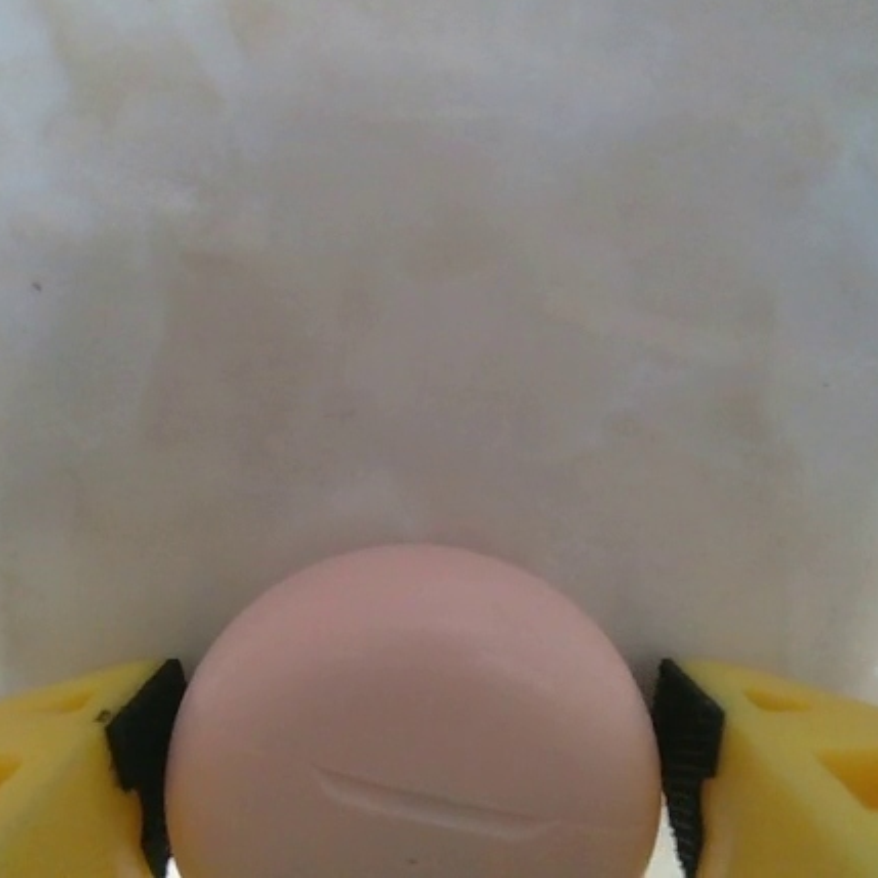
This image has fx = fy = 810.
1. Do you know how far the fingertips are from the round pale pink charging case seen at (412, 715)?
0.8 in
